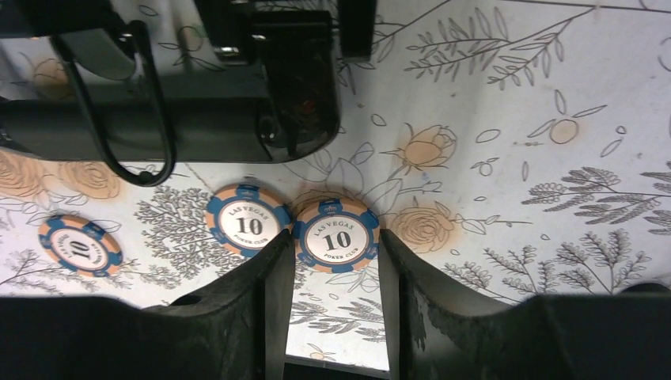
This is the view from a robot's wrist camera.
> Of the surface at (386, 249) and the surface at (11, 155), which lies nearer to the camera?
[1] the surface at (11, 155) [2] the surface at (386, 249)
2
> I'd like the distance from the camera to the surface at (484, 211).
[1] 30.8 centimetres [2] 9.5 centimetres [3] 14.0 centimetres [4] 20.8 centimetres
3
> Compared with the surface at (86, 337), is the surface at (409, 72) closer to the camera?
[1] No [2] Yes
1
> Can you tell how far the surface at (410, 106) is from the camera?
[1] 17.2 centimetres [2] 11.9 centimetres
2
